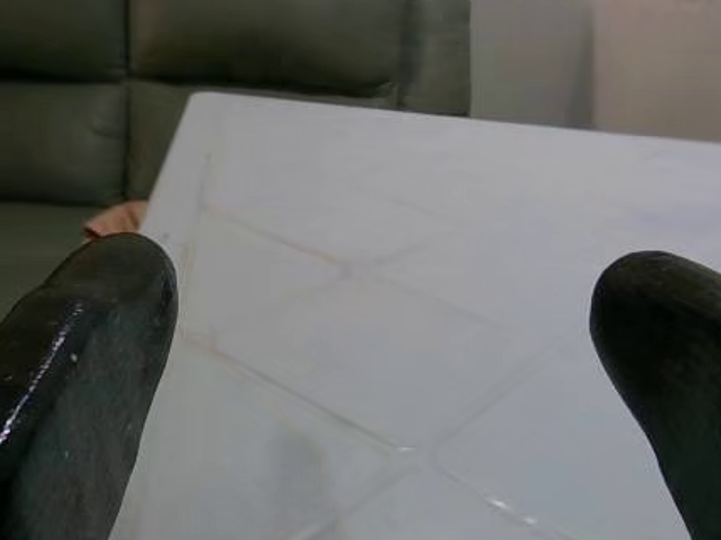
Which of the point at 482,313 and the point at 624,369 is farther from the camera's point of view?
the point at 482,313

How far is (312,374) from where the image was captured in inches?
11.93

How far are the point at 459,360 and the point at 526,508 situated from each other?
0.090m

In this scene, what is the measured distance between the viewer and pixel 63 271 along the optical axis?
0.082m

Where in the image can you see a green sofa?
(135, 15)

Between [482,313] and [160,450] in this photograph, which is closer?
[160,450]

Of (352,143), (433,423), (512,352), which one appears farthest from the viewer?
(352,143)

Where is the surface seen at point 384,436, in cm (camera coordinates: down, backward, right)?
(6.5, -27.4, 0.9)

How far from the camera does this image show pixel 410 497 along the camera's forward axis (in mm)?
248

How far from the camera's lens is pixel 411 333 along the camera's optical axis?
1.136 ft

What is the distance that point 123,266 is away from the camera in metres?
0.087

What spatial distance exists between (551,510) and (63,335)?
0.727 ft

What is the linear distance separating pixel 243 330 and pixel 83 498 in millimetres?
254

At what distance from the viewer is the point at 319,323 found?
1.123 feet

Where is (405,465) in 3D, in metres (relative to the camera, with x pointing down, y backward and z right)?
(0.072, -0.261, 0.016)

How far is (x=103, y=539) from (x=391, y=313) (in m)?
0.284

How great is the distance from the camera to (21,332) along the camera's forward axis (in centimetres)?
6.9

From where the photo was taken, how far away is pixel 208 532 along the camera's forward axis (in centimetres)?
22.0
